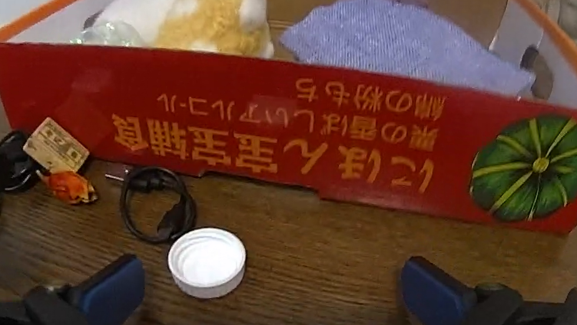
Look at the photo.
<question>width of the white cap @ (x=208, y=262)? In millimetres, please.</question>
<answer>31 millimetres.</answer>
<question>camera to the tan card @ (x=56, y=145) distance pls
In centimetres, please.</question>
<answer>21.2 centimetres.</answer>
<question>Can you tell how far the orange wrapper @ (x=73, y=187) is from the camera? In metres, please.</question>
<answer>0.198 metres.</answer>
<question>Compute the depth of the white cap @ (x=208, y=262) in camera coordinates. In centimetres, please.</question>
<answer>16.7 centimetres.</answer>
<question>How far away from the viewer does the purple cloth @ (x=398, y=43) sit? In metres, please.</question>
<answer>0.258 metres.</answer>
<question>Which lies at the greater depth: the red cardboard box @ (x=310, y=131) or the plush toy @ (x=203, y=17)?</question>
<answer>The plush toy.</answer>
